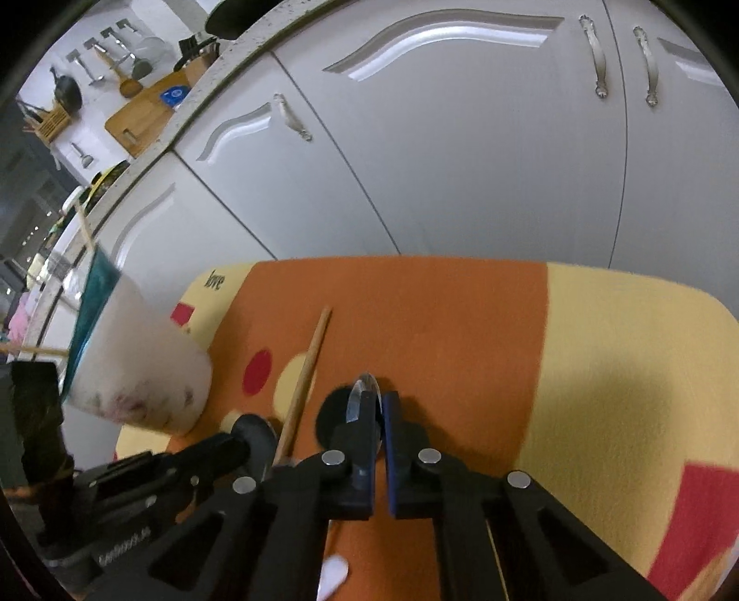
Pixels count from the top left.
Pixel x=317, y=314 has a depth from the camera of 18.9 centimetres.
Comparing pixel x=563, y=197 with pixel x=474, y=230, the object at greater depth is pixel x=474, y=230.
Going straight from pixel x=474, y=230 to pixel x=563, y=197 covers 18.1 centimetres.
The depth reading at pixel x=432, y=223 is 49.9 centimetres.
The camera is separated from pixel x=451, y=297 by 14.8 centimetres.
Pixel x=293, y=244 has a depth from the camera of 76.3 centimetres.
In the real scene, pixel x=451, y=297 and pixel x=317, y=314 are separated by 8.9 centimetres, point to point.
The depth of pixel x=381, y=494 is 11.1 centimetres.
